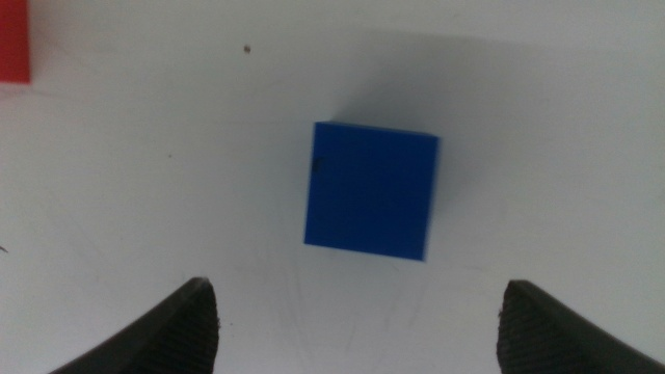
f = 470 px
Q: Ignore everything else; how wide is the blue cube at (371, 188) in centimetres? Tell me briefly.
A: Something like 4.9 centimetres.
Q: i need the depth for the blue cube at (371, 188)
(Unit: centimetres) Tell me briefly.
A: Depth: 18.5 centimetres.
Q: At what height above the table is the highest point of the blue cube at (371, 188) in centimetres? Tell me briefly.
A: It reaches 4.5 centimetres.
